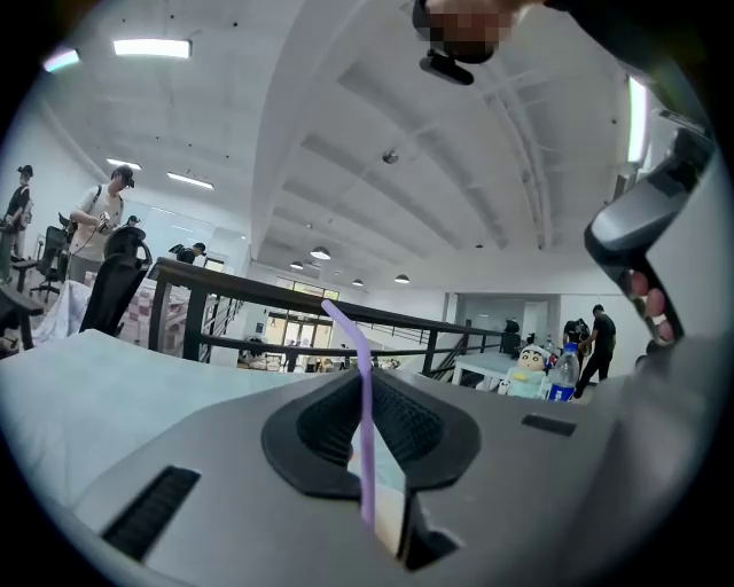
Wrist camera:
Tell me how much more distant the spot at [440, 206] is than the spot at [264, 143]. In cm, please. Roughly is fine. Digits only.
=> 284
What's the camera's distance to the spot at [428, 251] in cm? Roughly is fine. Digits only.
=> 677
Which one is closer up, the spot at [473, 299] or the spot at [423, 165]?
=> spot at [423, 165]
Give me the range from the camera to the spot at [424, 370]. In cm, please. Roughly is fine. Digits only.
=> 116
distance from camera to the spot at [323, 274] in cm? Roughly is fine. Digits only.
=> 711
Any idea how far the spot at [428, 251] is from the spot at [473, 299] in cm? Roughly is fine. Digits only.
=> 275
